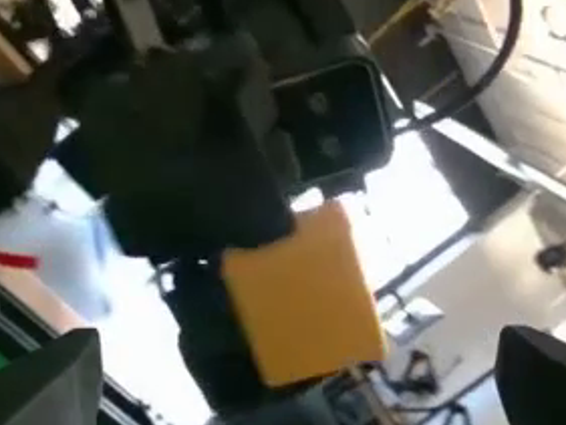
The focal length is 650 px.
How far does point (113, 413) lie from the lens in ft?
2.14

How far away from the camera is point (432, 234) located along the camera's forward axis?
16.748ft

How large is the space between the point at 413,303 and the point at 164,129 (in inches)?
193.27

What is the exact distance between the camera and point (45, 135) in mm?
502

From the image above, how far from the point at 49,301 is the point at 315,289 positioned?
1.997 feet

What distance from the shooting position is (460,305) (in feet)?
16.55

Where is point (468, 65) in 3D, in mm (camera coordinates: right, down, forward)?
(1425, -1130, 5193)

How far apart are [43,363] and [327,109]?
0.590 ft

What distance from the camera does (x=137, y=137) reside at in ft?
0.60

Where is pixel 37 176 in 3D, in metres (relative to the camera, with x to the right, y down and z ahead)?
(-0.193, -0.028, 0.507)

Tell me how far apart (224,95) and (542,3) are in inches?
172.22

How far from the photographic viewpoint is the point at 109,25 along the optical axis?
216 millimetres

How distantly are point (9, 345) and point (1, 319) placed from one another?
0.082ft

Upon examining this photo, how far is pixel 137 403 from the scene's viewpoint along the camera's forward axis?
707mm

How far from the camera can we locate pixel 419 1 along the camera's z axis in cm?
501.0

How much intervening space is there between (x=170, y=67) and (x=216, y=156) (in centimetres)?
3.3

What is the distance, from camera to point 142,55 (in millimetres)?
197

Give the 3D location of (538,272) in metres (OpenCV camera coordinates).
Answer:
(1.977, 0.473, 5.130)
